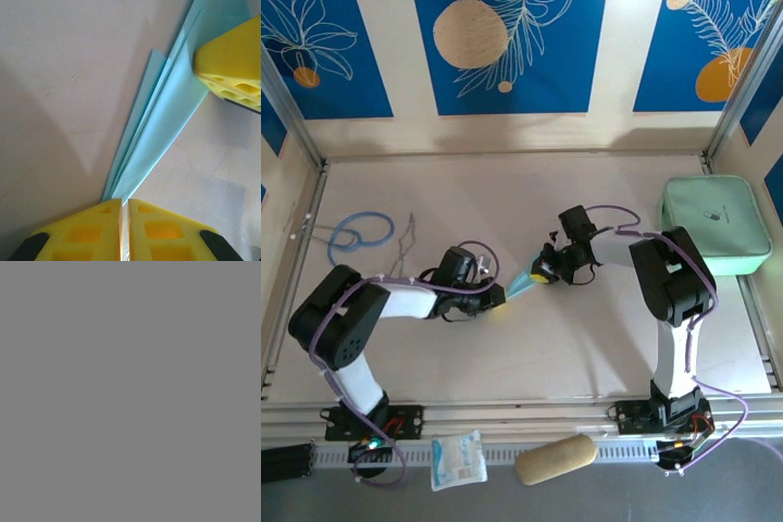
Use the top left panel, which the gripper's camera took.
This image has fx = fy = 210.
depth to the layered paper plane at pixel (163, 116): 11 cm
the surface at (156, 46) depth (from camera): 10 cm
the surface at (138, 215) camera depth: 7 cm
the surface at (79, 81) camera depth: 7 cm
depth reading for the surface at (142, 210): 8 cm
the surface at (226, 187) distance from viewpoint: 20 cm
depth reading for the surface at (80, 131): 8 cm
